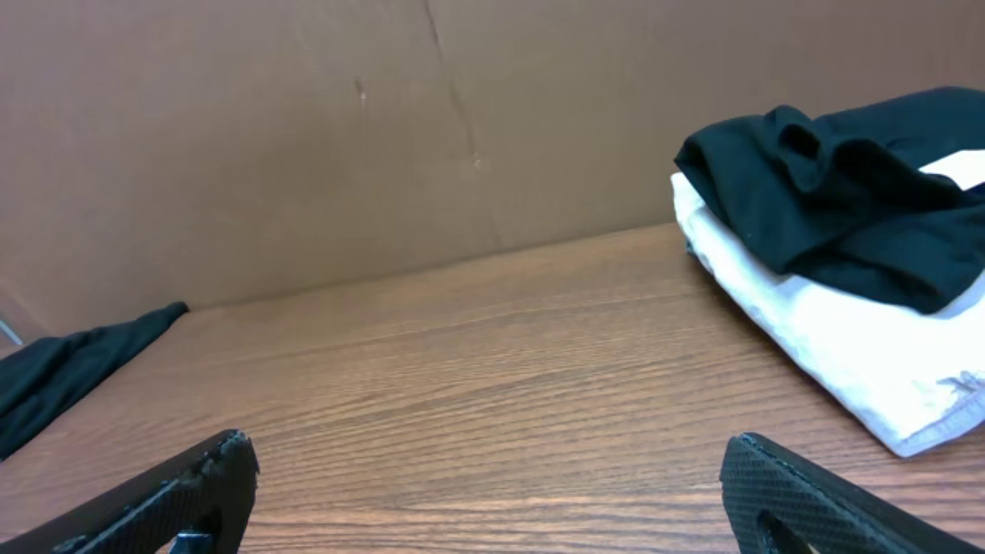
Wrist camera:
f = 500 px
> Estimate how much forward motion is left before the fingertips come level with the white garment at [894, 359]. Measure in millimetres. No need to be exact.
Still 156mm.
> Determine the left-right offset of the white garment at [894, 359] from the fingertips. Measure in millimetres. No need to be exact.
221mm right or so.
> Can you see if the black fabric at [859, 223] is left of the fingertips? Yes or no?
no
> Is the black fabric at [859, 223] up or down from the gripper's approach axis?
You'd move down.
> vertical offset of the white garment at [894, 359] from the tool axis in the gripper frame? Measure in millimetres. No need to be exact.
The gripper should go 83mm down.
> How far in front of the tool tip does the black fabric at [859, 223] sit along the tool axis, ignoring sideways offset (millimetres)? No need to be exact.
That'd be 220mm.
